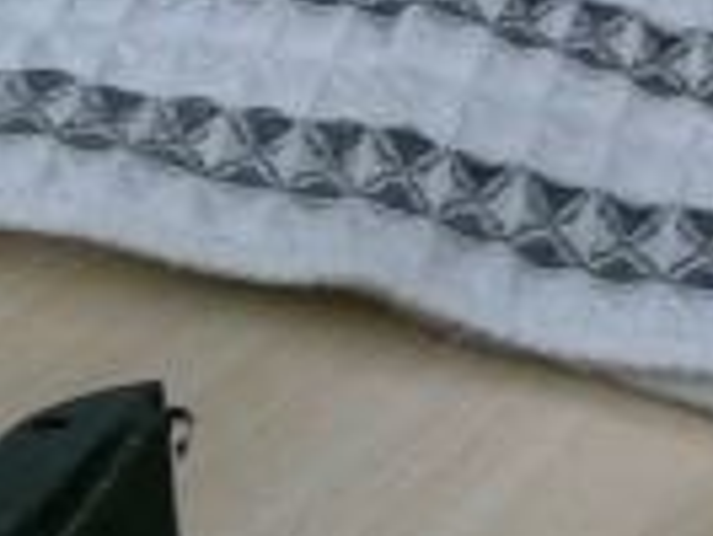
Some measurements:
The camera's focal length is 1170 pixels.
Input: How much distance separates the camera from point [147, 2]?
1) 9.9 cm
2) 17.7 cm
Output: 2
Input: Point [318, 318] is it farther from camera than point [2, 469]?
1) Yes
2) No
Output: 1
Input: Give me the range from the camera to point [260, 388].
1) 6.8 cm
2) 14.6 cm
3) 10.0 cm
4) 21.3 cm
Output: 2
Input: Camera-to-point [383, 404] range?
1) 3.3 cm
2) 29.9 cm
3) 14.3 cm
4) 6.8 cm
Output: 3
